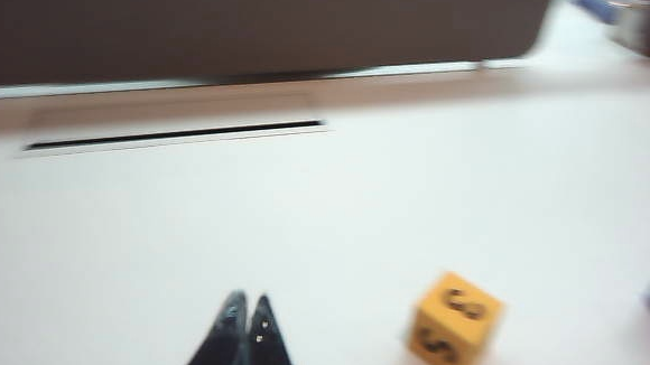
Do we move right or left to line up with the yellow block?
right
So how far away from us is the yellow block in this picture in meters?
0.380
